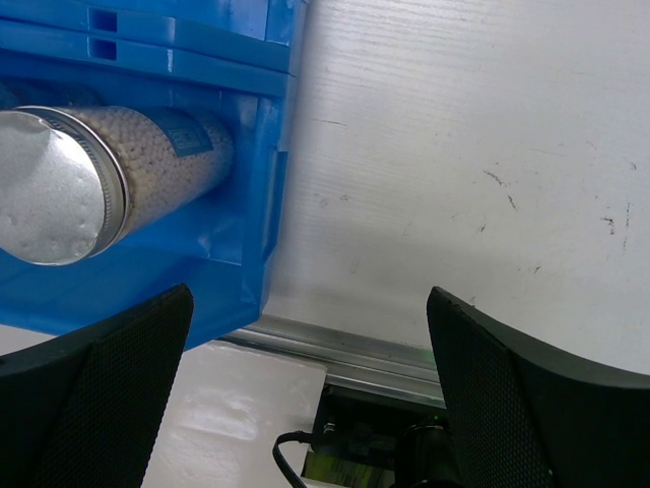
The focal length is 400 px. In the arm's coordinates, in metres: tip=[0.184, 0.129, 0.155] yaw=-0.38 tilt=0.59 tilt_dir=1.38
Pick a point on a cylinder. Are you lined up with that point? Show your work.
Cylinder: pixel (88, 175)
Where the gripper would land: (341, 210)
Gap right in the picture ≈ -0.078 m
Gap up in the picture ≈ 0.043 m
Picture right, in the arm's axes = (cos(yaw), sin(yaw)) = (cos(-0.38), sin(-0.38)) = (0.929, -0.371)
Picture up, in the arm's axes = (-sin(yaw), cos(yaw)) = (0.371, 0.929)
Move = gap right · picture right + gap up · picture up = -0.078 · (0.929, -0.371) + 0.043 · (0.371, 0.929) = (-0.057, 0.069) m
Goal = tip + move = (0.184, 0.129) + (-0.057, 0.069) = (0.127, 0.198) m
Length of the move = √((-0.057)² + 0.069²) = 0.089 m
Lined up (within 0.02 m)? 0.089 ≥ 0.02, so no
